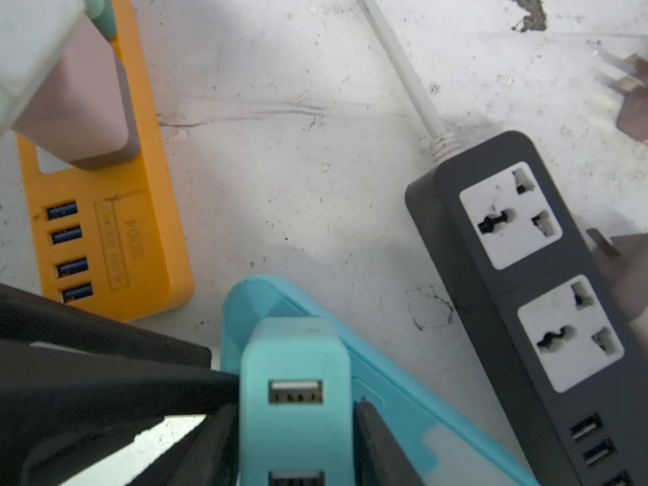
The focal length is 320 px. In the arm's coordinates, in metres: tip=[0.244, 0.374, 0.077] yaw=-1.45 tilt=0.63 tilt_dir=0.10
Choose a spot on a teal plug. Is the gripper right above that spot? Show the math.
Teal plug: at (294, 435)
Spot straight below the gripper: (288, 420)
Offset right in the image ≈ 0.001 m
Offset up in the image ≈ 0.005 m, ignoring height (the point only appears below the landing spot because of the viewpoint)
Image right, in the arm's axes = (cos(yaw), sin(yaw)) = (cos(-1.45), sin(-1.45)) = (0.121, -0.993)
Image up, in the arm's axes = (-sin(yaw), cos(yaw)) = (0.993, 0.121)
Move = offset right × image right + offset up × image up = 0.001 × (0.121, -0.993) + 0.005 × (0.993, 0.121) = (0.005, 0.000) m
New position = tip + move = (0.244, 0.374) + (0.005, 0.000) = (0.249, 0.374) m
Length of the move = √(0.005² + 0.000²) = 0.005 m
Lined up (within 0.02 m)? 0.005 < 0.02, so yes
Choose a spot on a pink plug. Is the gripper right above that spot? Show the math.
Pink plug: at (76, 107)
Spot straight below the gripper: (288, 420)
Offset right in the image ≈ -0.062 m
Offset up in the image ≈ 0.084 m
Image right, in the arm's axes = (cos(yaw), sin(yaw)) = (cos(-1.45), sin(-1.45)) = (0.121, -0.993)
Image up, in the arm's axes = (-sin(yaw), cos(yaw)) = (0.993, 0.121)
Move = offset right × image right + offset up × image up = -0.062 × (0.121, -0.993) + 0.084 × (0.993, 0.121) = (0.076, 0.072) m
New position = tip + move = (0.244, 0.374) + (0.076, 0.072) = (0.320, 0.446) m
Length of the move = √(0.076² + 0.072²) = 0.105 m
Lined up (within 0.02 m)? 0.105 ≥ 0.02, so no
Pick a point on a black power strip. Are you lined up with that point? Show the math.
Black power strip: at (536, 306)
Spot straight below the gripper: (288, 420)
Offset right in the image ≈ 0.100 m
Offset up in the image ≈ 0.029 m
Image right, in the arm's axes = (cos(yaw), sin(yaw)) = (cos(-1.45), sin(-1.45)) = (0.121, -0.993)
Image up, in the arm's axes = (-sin(yaw), cos(yaw)) = (0.993, 0.121)
Move = offset right × image right + offset up × image up = 0.100 × (0.121, -0.993) + 0.029 × (0.993, 0.121) = (0.041, -0.096) m
New position = tip + move = (0.244, 0.374) + (0.041, -0.096) = (0.285, 0.278) m
Length of the move = √(0.041² + (-0.096)²) = 0.104 m
Lined up (within 0.02 m)? 0.104 ≥ 0.02, so no
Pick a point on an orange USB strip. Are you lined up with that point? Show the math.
Orange USB strip: at (117, 237)
Spot straight below the gripper: (288, 420)
Offset right in the image ≈ -0.067 m
Offset up in the image ≈ 0.054 m
Image right, in the arm's axes = (cos(yaw), sin(yaw)) = (cos(-1.45), sin(-1.45)) = (0.121, -0.993)
Image up, in the arm's axes = (-sin(yaw), cos(yaw)) = (0.993, 0.121)
Move = offset right × image right + offset up × image up = -0.067 × (0.121, -0.993) + 0.054 × (0.993, 0.121) = (0.046, 0.073) m
New position = tip + move = (0.244, 0.374) + (0.046, 0.073) = (0.290, 0.447) m
Length of the move = √(0.046² + 0.073²) = 0.086 m
Lined up (within 0.02 m)? 0.086 ≥ 0.02, so no
